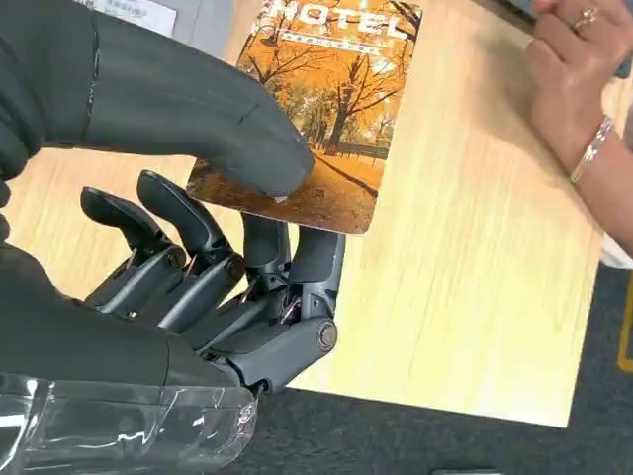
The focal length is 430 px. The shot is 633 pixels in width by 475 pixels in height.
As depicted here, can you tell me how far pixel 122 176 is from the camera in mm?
251

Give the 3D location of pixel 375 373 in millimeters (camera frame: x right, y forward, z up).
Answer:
(44, 323, -102)

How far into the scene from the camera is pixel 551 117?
33.7cm

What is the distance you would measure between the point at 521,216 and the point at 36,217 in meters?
0.364

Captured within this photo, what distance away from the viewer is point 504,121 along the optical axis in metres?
0.370

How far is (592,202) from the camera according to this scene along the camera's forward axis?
0.391 m

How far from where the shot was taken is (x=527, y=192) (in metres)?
0.378

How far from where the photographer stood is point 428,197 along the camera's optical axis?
339 mm

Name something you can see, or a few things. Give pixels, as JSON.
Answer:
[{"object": "card", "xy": [316, 109]}]

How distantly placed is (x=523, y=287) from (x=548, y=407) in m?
0.113

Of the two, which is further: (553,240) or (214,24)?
(553,240)

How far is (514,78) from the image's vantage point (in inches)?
14.71

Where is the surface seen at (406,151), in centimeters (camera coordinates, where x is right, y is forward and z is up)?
(6.8, 33.2, 6.6)

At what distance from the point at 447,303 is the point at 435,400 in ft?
0.255

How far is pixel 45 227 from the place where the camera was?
236mm

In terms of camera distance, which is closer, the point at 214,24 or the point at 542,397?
the point at 214,24

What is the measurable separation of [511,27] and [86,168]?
35.7 centimetres
